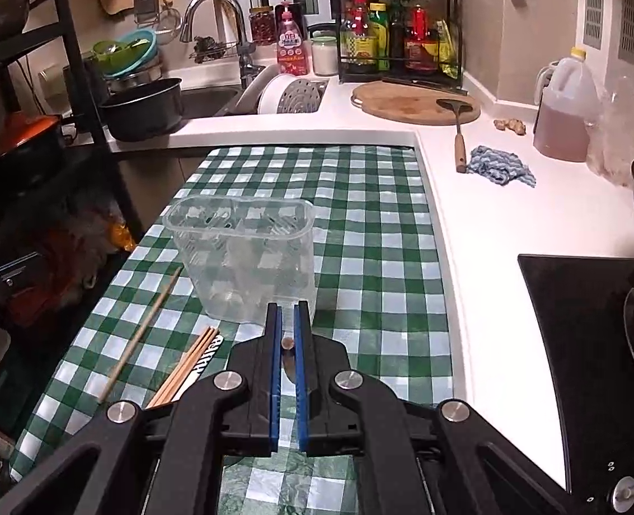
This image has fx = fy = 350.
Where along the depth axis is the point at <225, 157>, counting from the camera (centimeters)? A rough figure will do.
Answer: About 75 cm
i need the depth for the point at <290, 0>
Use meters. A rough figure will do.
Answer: About 1.04 m
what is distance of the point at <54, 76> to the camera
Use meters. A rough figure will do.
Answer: About 0.81 m
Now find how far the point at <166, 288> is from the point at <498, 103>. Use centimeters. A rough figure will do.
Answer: About 82 cm
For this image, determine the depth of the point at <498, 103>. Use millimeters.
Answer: About 698 mm
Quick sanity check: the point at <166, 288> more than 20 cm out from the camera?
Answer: Yes
